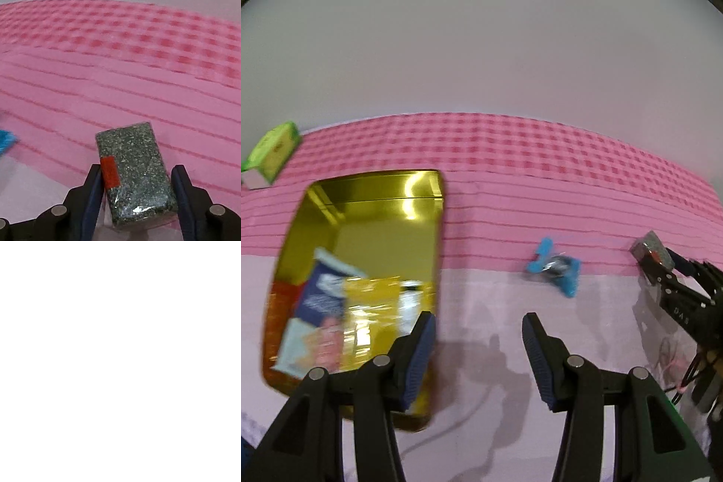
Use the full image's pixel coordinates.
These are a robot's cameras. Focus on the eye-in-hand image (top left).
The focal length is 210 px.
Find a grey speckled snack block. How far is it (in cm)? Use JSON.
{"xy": [135, 158], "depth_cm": 10.9}
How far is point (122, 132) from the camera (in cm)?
12.0
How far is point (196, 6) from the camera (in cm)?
27.7
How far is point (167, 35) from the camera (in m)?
0.239
